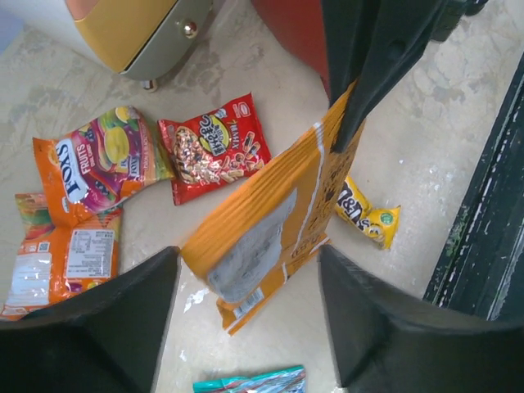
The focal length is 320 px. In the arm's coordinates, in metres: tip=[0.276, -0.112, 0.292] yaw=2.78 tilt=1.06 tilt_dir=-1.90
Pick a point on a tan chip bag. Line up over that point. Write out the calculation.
Tan chip bag: pixel (264, 232)
Spot straight below the gripper: (252, 255)
Offset right in the picture ≈ 0.007 m
Offset up in the picture ≈ 0.012 m
Picture right, in the arm's axes = (cos(yaw), sin(yaw)) = (cos(2.78), sin(2.78)) = (-0.935, 0.354)
Picture up, in the arm's axes = (-sin(yaw), cos(yaw)) = (-0.354, -0.935)
Move = offset right × picture right + offset up × picture up = 0.007 × (-0.935, 0.354) + 0.012 × (-0.354, -0.935) = (-0.011, -0.009) m
Goal = tip + move = (0.276, -0.112) + (-0.011, -0.009) = (0.265, -0.121) m
Length of the move = √((-0.011)² + (-0.009)²) = 0.014 m
Lined up before moving (within 0.02 m)? 0.014 < 0.02, so yes
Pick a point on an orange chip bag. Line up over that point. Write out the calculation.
Orange chip bag: pixel (62, 261)
Spot straight below the gripper: (252, 255)
Offset right in the picture ≈ -0.247 m
Offset up in the picture ≈ 0.004 m
Picture right, in the arm's axes = (cos(yaw), sin(yaw)) = (cos(2.78), sin(2.78)) = (-0.935, 0.354)
Picture up, in the arm's axes = (-sin(yaw), cos(yaw)) = (-0.354, -0.935)
Move = offset right × picture right + offset up × picture up = -0.247 × (-0.935, 0.354) + 0.004 × (-0.354, -0.935) = (0.230, -0.091) m
Goal = tip + move = (0.276, -0.112) + (0.230, -0.091) = (0.506, -0.203) m
Length of the move = √(0.230² + (-0.091)²) = 0.247 m
Lined up before moving (within 0.02 m)? 0.247 ≥ 0.02, so no
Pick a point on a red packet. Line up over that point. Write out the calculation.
Red packet: pixel (217, 147)
Spot straight below the gripper: (252, 255)
Offset right in the picture ≈ -0.063 m
Offset up in the picture ≈ 0.149 m
Picture right, in the arm's axes = (cos(yaw), sin(yaw)) = (cos(2.78), sin(2.78)) = (-0.935, 0.354)
Picture up, in the arm's axes = (-sin(yaw), cos(yaw)) = (-0.354, -0.935)
Move = offset right × picture right + offset up × picture up = -0.063 × (-0.935, 0.354) + 0.149 × (-0.354, -0.935) = (0.006, -0.162) m
Goal = tip + move = (0.276, -0.112) + (0.006, -0.162) = (0.282, -0.274) m
Length of the move = √(0.006² + (-0.162)²) = 0.162 m
Lined up before moving (within 0.02 m)? 0.162 ≥ 0.02, so no
